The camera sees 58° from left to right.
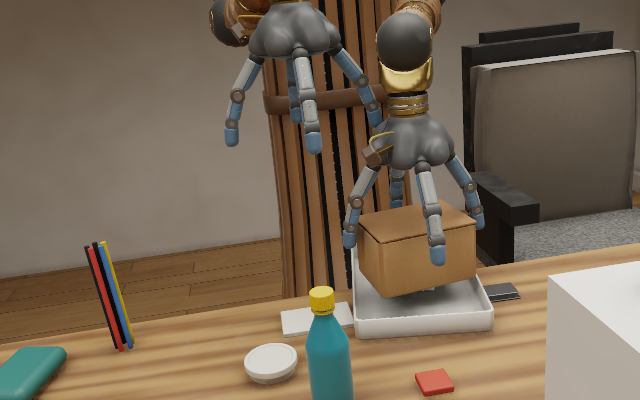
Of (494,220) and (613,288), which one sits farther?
(494,220)

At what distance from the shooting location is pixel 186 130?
9.878 ft

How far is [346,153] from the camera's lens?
1.508m

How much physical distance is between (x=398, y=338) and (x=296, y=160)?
745 millimetres

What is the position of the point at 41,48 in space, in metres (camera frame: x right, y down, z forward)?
(-1.334, -0.726, 2.795)

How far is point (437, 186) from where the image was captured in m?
3.304

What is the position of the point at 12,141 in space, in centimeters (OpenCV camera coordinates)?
(-153.2, -29.1, 290.7)

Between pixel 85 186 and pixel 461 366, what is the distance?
2.674m

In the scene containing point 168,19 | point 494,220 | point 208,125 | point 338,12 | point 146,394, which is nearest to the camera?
point 146,394

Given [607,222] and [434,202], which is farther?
[607,222]

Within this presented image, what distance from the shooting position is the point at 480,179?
158.7 centimetres

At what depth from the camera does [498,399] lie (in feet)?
2.295

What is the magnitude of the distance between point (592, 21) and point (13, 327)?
3.253m

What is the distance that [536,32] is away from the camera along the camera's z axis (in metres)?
1.766

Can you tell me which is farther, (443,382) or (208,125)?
(208,125)

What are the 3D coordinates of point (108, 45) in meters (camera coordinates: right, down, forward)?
(-1.027, -0.750, 2.833)

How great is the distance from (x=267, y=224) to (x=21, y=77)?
1.424 metres

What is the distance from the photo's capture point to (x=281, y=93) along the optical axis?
1.457m

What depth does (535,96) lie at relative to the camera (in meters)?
1.627

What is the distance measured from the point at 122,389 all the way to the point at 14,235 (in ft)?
8.594

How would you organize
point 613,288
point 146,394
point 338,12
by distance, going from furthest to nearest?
point 338,12
point 146,394
point 613,288

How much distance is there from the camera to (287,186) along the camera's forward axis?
5.058ft

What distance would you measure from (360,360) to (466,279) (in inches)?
8.70
